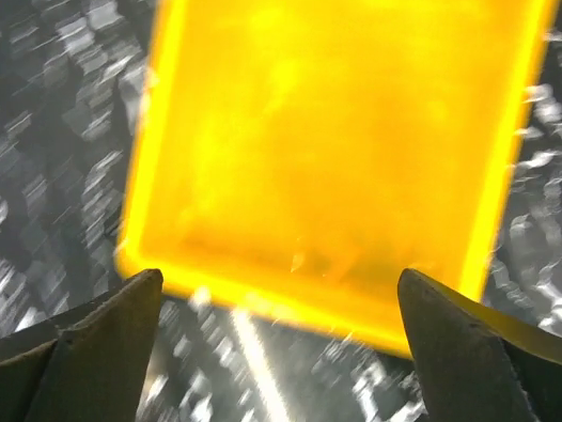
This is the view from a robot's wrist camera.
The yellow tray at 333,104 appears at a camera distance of 33.1 cm.
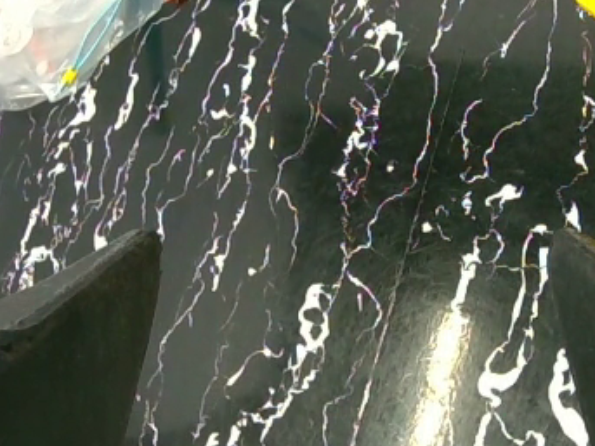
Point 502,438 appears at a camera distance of 38.1 cm.
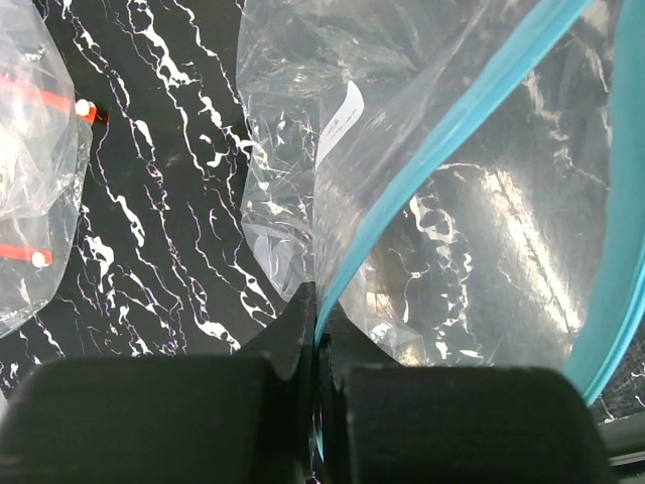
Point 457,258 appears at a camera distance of 28.6 cm.
